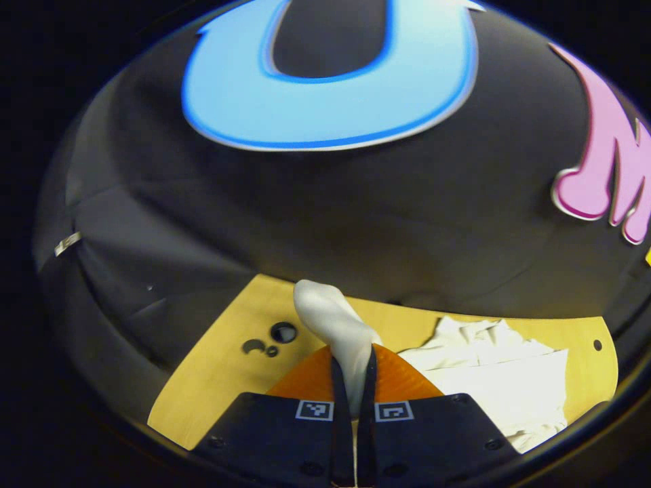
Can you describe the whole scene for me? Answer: A dark gripper with orange parts and two square markers reaches over a light yellowish-brown surface. White material is between its fingers, and more crumpled white cloth lies to the right. Behind that is a wide black surface with a big light blue letter shape and pink lettering on it.
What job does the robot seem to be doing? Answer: Picking up or handling cloth
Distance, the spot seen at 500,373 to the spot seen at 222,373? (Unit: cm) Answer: approximately 48.4 cm
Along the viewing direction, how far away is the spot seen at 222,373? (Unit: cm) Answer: approximately 27.7 cm
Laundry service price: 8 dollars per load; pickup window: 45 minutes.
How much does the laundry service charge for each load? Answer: The laundry service charges 8 dollars per load.
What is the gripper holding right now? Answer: It is holding a bunched-up piece of soft white material that looks like cloth.
